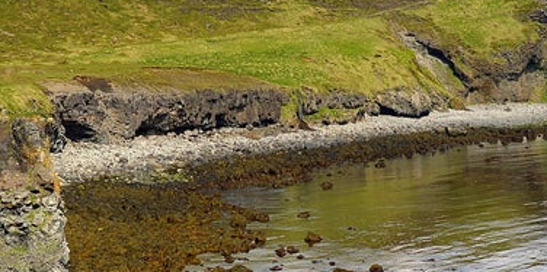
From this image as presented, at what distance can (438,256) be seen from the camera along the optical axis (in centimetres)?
4611

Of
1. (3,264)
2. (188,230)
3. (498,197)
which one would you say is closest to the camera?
(3,264)

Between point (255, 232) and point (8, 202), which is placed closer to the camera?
point (8, 202)

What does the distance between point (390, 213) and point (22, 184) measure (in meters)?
33.2

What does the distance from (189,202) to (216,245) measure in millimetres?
13127

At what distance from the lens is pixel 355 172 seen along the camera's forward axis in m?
79.5

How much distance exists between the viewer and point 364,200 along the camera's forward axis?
64666 millimetres

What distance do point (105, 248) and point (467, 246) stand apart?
21.0 meters

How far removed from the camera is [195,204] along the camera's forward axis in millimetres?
61825

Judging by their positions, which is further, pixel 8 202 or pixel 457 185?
pixel 457 185

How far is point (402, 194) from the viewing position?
66.5 metres

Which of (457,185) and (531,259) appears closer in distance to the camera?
(531,259)

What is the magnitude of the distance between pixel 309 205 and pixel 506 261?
20.6 m

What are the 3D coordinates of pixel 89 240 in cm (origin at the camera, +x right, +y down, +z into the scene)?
(-1073, 617, 4925)

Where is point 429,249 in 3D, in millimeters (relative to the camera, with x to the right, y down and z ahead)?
(9174, 6657, 47907)

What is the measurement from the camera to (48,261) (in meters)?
31.1

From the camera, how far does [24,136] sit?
31.8 metres

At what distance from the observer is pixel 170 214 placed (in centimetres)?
5805

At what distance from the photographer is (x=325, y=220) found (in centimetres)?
5714

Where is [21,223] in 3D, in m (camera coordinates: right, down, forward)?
(-9.19, 3.21, 30.92)

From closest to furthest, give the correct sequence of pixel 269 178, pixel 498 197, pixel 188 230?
pixel 188 230, pixel 498 197, pixel 269 178

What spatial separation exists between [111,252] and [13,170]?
16.4 metres

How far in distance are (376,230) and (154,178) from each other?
25.6 metres
